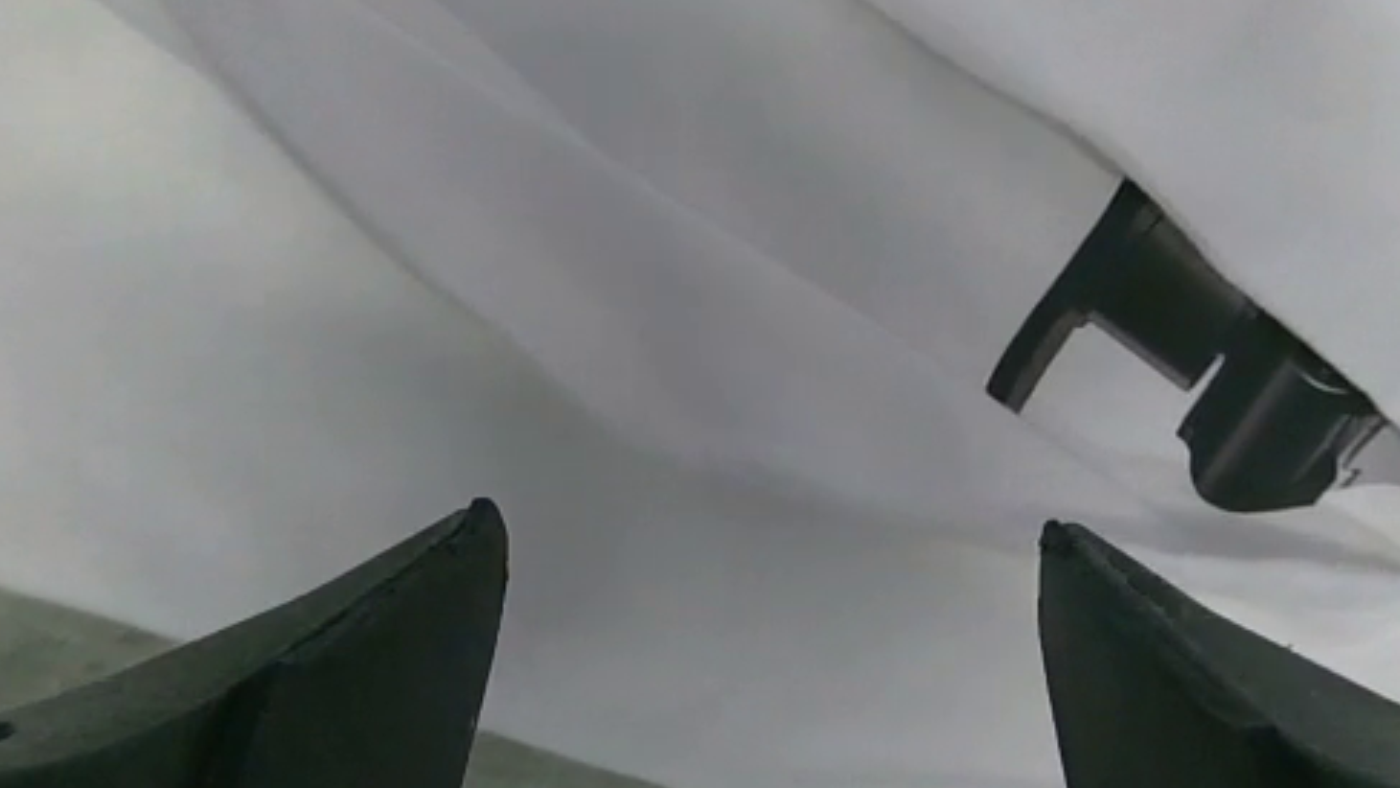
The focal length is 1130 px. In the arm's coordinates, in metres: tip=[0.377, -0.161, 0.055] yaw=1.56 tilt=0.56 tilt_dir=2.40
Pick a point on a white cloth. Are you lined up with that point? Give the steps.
White cloth: at (590, 119)
Spot straight below the gripper: (684, 415)
Gap right in the image ≈ -0.012 m
Gap up in the image ≈ 0.049 m
Image right, in the arm's axes = (cos(yaw), sin(yaw)) = (cos(1.56), sin(1.56)) = (0.011, 1.000)
Image up, in the arm's axes = (-sin(yaw), cos(yaw)) = (-1.000, 0.011)
Move = gap right × image right + gap up × image up = -0.012 × (0.011, 1.000) + 0.049 × (-1.000, 0.011) = (-0.049, -0.011) m
Target = tip + move = (0.377, -0.161) + (-0.049, -0.011) = (0.328, -0.172) m
Length of the move = √((-0.049)² + (-0.011)²) = 0.050 m
Lined up (within 0.02 m)? 0.050 ≥ 0.02, so no
